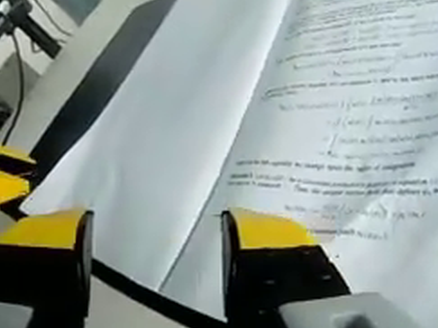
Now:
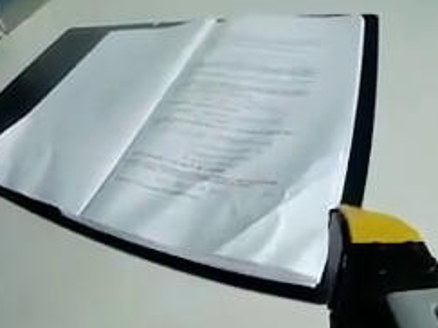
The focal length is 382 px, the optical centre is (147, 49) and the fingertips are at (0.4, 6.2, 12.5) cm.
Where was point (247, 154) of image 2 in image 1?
out of view
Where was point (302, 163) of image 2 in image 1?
out of view
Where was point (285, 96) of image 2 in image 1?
out of view
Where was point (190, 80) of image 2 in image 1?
[303, 18]
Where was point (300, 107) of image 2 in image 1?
out of view
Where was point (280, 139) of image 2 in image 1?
out of view
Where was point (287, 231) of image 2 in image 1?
out of view
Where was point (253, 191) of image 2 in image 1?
out of view
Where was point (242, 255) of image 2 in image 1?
out of view
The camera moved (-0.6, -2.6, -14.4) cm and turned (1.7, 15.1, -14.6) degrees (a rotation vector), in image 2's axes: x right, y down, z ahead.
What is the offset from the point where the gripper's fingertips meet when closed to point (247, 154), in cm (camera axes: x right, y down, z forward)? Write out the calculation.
Same point in image 1: out of view, so can't triangulate
Depth ~ 27.5 cm
Right of the camera ~ 7.6 cm
Down from the camera ~ 7.9 cm
Offset = (right, down, depth) - fingertips = (7.6, 7.9, 27.5) - (0.4, 6.2, 12.5) = (7.2, 1.7, 15.0) cm
Would the fingertips close on that exact spot? no
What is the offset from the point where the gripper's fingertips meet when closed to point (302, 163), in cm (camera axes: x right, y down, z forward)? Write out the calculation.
Same point in image 1: out of view, so can't triangulate
Depth ~ 24.5 cm
Right of the camera ~ 10.9 cm
Down from the camera ~ 8.0 cm
Offset = (right, down, depth) - fingertips = (10.9, 8.0, 24.5) - (0.4, 6.2, 12.5) = (10.5, 1.8, 12.0) cm
Would the fingertips close on that exact spot? no
